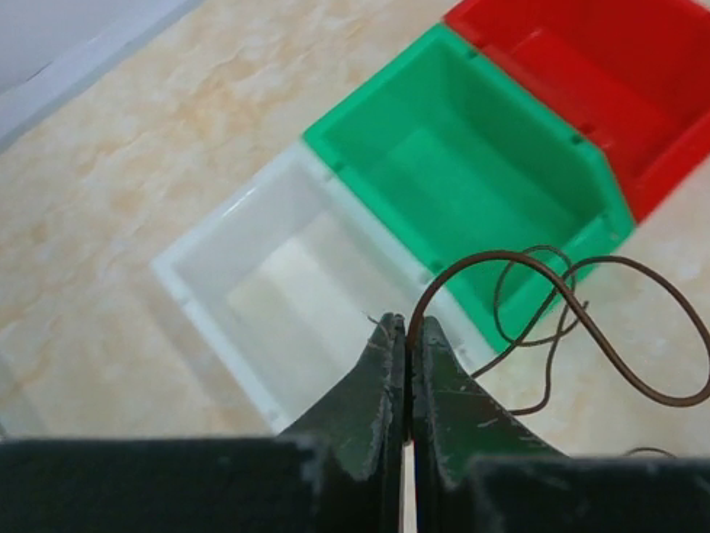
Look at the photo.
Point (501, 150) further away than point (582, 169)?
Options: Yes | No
Yes

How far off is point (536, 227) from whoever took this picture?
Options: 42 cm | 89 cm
42 cm

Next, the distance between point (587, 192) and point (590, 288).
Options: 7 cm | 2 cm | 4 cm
7 cm

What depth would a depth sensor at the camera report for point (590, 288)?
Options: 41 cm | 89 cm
41 cm

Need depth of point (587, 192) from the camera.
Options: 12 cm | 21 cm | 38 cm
38 cm

